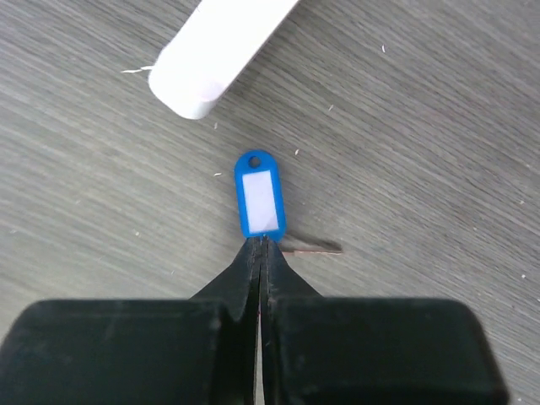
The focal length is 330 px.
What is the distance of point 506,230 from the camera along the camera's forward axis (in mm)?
184

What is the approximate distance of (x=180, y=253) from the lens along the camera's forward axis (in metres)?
0.186

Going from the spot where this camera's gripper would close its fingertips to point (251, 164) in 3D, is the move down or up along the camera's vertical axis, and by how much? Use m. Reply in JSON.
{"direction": "up", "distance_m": 0.039}

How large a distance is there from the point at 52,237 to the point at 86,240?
1.9cm

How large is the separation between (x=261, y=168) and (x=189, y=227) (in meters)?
0.053

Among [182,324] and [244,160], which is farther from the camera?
[244,160]

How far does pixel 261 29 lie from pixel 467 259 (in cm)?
16.5

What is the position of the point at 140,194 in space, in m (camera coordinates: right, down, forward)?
(-0.067, -0.006, 0.176)

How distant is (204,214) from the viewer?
18.0 cm

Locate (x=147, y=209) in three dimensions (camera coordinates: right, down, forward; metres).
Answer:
(-0.064, 0.002, 0.178)

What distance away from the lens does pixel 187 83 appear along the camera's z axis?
0.137 m

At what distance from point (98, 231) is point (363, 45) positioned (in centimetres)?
16.7

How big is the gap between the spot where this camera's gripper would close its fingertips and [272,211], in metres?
0.022

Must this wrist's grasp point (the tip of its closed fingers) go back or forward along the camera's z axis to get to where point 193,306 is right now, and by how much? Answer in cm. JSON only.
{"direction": "back", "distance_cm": 11.5}

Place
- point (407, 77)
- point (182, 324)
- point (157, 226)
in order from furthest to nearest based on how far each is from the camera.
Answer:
point (157, 226), point (407, 77), point (182, 324)

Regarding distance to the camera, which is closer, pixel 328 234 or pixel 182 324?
pixel 182 324

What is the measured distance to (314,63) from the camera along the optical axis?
0.517ft

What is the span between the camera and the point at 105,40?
0.154 m

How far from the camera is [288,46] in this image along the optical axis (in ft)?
0.510

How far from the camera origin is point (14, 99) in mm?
161

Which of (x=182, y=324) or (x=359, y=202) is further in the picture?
(x=359, y=202)

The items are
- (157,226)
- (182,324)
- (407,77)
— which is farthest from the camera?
(157,226)

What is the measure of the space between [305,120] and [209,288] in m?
0.106

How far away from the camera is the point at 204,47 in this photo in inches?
5.27

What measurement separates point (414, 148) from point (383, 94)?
3.3 centimetres

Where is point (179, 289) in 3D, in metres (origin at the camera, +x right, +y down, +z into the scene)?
(-0.050, 0.049, 0.193)

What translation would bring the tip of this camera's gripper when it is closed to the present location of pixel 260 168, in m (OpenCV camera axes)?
(0.000, -0.037, 0.015)
